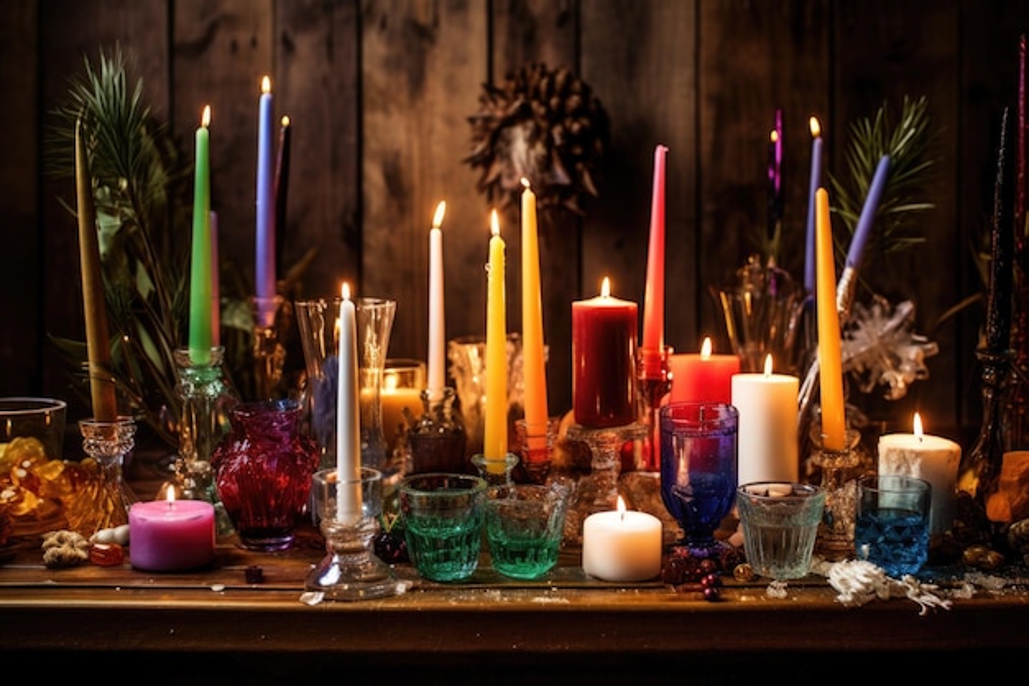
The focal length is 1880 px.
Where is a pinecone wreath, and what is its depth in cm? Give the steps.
Position in the image: (539, 137)
Edge pixels: (535, 64), (543, 208)
Size in pixels = √((543 − 535)² + (208 − 64)²) = 144 px
True size ≈ 15.4 cm
Distance from the camera = focal length × true size ÷ size in pixels = 1880 × 15.4 ÷ 144 = 201.1 cm
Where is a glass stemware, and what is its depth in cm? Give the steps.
Position in the image: (699, 471)
Edge pixels: (697, 403), (701, 556)
Size in pixels = √((701 − 697)² + (556 − 403)²) = 153 px
True size ≈ 11.8 cm
Distance from the camera = focal length × true size ÷ size in pixels = 1880 × 11.8 ÷ 153 = 145.0 cm
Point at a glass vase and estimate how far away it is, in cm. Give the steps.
Position in the image: (203, 425)
Edge pixels: (206, 351), (217, 532)
Size in pixels = √((217 − 206)² + (532 − 351)²) = 181 px
True size ≈ 15.0 cm
Distance from the camera = focal length × true size ÷ size in pixels = 1880 × 15.0 ÷ 181 = 155.8 cm
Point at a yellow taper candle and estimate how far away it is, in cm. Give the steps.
Position in the image: (92, 290)
Edge pixels: (76, 122), (106, 418)
Size in pixels = √((106 − 76)² + (418 − 122)²) = 298 px
True size ≈ 23.5 cm
Distance from the camera = focal length × true size ÷ size in pixels = 1880 × 23.5 ÷ 298 = 148.3 cm
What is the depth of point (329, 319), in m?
1.529
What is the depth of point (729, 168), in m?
2.127
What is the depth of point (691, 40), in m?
2.110
